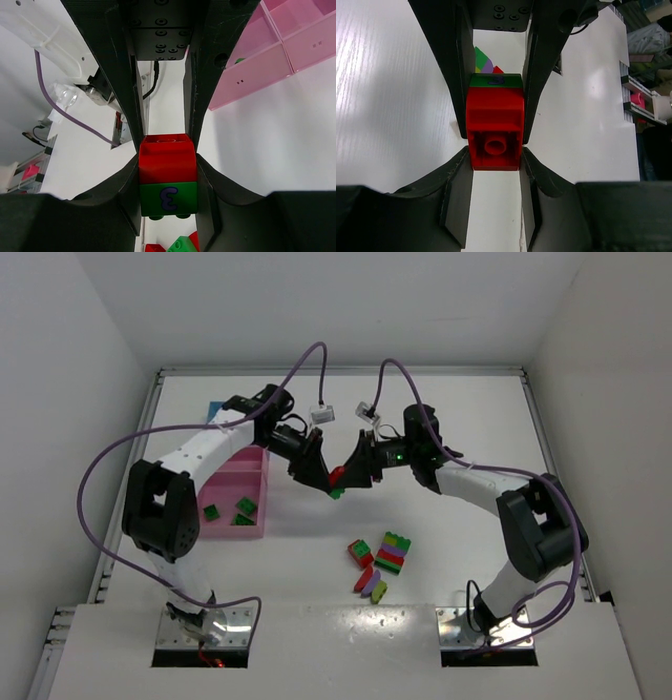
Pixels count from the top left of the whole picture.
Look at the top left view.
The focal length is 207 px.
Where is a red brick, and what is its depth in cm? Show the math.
Location: (168, 160)
Opposite edges: (139, 160), (195, 157)
Apparent span = √((195 − 139)² + (160 − 157)²) = 56 px
Real span ≈ 3.2 cm
Depth = focal length × real span ÷ apparent span = 207 × 3.2 ÷ 56 = 11.8 cm
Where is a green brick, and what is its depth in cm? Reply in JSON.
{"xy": [168, 197], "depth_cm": 11.3}
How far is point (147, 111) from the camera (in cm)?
52.2
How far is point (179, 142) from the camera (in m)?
0.125
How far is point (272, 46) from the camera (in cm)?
27.6
